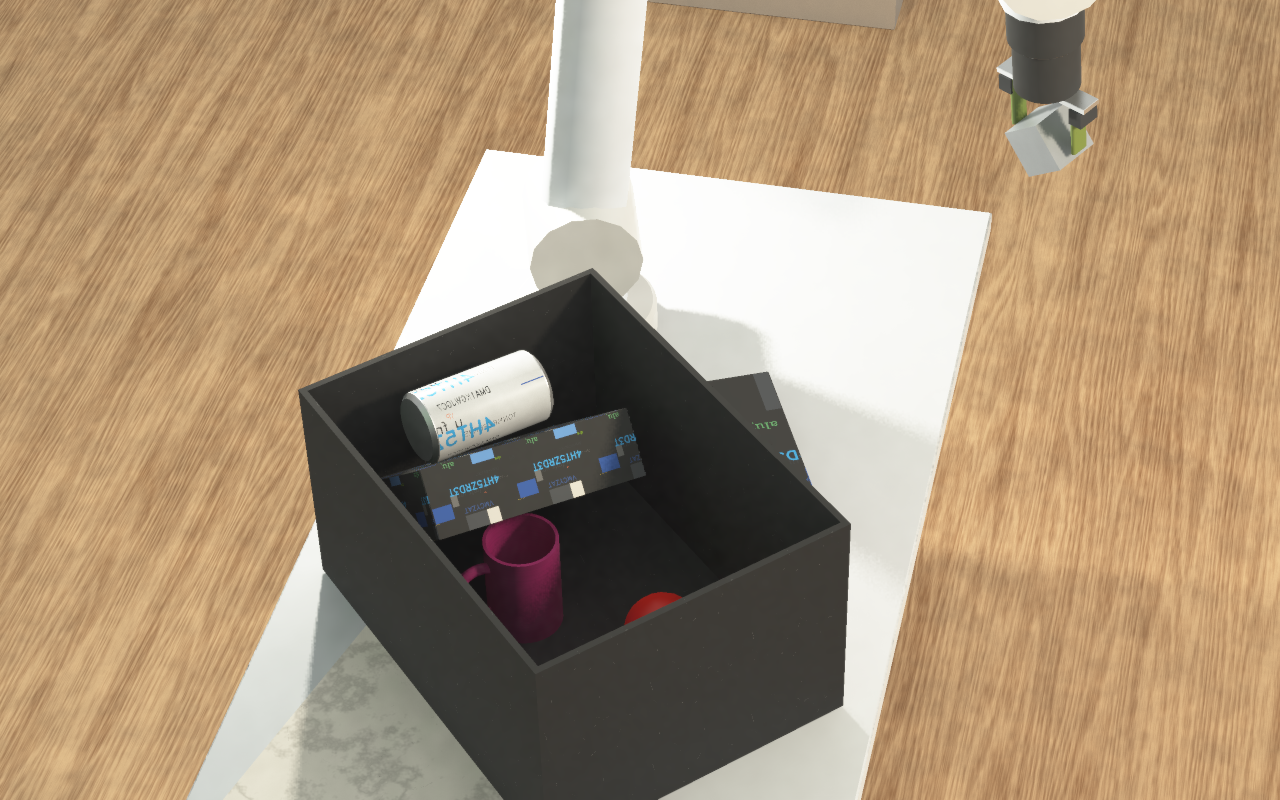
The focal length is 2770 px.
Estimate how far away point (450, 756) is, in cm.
236.8
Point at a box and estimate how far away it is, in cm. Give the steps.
Pixel: (519, 474)
Opposite edges: (407, 509), (635, 441)
Span in the image = sqrt((635 - 407)^2 + (509 - 441)^2) = 238 px
True span ≈ 21.4 cm
Depth = focal length * true span / span in the image = 2770 * 21.4 / 238 = 249.1 cm
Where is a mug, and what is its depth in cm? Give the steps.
Pixel: (522, 576)
Opposite edges: (488, 527), (562, 615)
Span in the image = sqrt((562 - 488)^2 + (615 - 527)^2) = 115 px
True span ≈ 10.3 cm
Depth = focal length * true span / span in the image = 2770 * 10.3 / 115 = 248.1 cm
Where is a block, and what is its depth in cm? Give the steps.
Pixel: (1044, 140)
Opposite edges: (1028, 115), (1066, 164)
Span in the image = sqrt((1066 - 1028)^2 + (164 - 115)^2) = 62 px
True span ≈ 6.0 cm
Depth = focal length * true span / span in the image = 2770 * 6.0 / 62 = 268.1 cm
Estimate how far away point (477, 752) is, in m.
2.34
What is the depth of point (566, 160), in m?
2.61
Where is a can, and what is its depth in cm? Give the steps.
Pixel: (476, 406)
Opposite edges: (406, 433), (548, 379)
Span in the image = sqrt((548 - 406)^2 + (433 - 379)^2) = 152 px
True span ≈ 13.3 cm
Depth = focal length * true span / span in the image = 2770 * 13.3 / 152 = 242.4 cm
